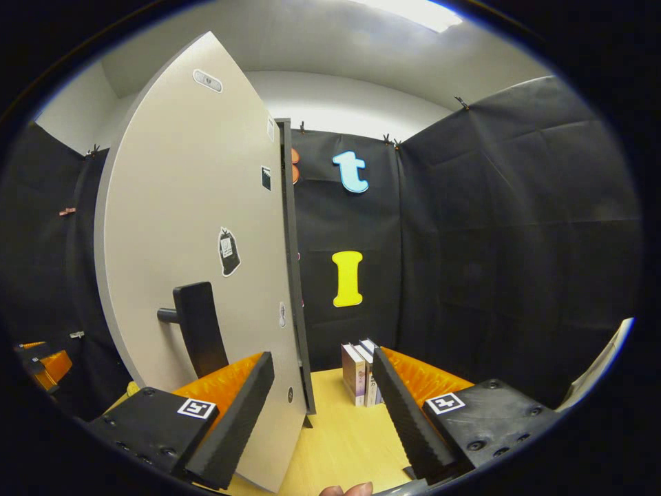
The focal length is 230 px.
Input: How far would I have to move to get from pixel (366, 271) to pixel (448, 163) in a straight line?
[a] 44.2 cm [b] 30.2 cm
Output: a
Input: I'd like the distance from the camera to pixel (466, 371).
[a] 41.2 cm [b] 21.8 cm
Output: a
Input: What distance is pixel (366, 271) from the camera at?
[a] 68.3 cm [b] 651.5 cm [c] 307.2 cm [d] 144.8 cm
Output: a
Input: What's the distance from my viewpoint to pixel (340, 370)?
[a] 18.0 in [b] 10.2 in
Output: a
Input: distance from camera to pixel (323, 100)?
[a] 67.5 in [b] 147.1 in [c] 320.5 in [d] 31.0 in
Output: d
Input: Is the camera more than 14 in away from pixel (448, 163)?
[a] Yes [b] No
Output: a
